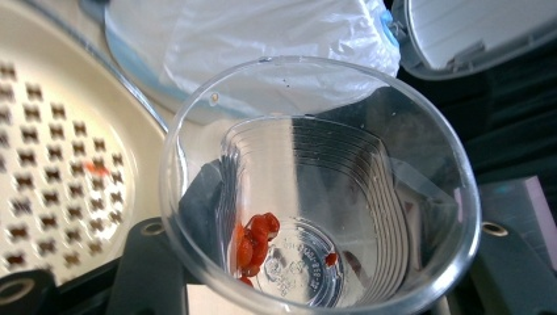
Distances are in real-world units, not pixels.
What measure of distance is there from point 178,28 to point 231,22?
0.146 feet

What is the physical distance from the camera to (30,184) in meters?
0.130

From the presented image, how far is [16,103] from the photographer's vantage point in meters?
0.133

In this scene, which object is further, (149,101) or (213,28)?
(149,101)

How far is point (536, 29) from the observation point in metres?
0.233

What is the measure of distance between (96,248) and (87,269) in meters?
0.010

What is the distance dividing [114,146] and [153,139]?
2.2 cm

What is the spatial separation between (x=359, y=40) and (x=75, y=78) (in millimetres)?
187

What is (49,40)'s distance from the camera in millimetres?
135

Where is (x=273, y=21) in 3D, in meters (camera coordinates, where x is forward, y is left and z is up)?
(0.212, 0.003, 0.101)

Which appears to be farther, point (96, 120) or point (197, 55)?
point (197, 55)

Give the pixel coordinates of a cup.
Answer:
[322,190]

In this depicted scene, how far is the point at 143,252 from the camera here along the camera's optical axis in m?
0.064

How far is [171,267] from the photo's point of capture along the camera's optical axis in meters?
0.060

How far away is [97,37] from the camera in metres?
0.283

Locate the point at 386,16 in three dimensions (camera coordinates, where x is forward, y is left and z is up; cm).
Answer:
(32.8, -12.6, 16.3)

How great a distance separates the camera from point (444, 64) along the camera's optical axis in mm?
281

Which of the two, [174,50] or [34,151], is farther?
[174,50]
